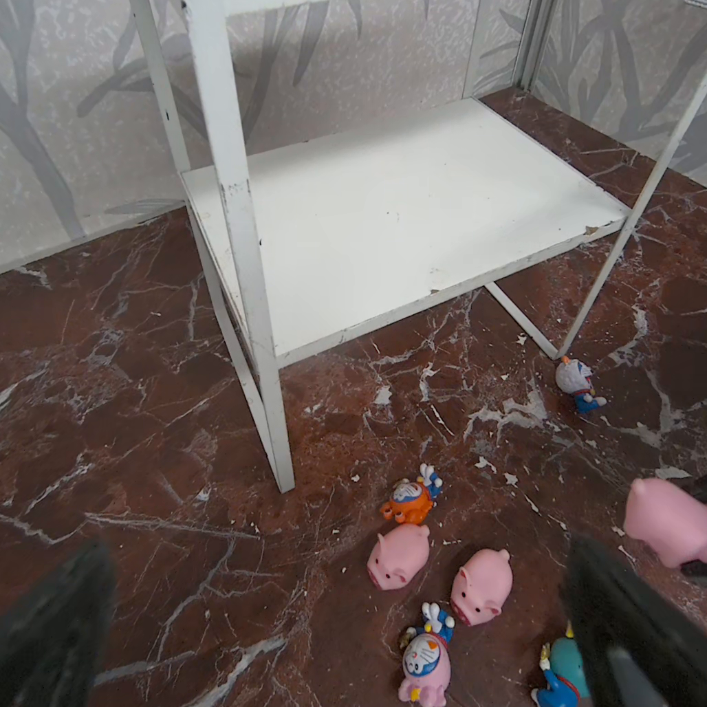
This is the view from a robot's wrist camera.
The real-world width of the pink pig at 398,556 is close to 0.041 m.
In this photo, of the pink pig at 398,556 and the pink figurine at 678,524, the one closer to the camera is the pink figurine.
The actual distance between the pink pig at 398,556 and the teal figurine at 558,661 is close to 0.110 m.
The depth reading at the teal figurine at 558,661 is 0.286 m.
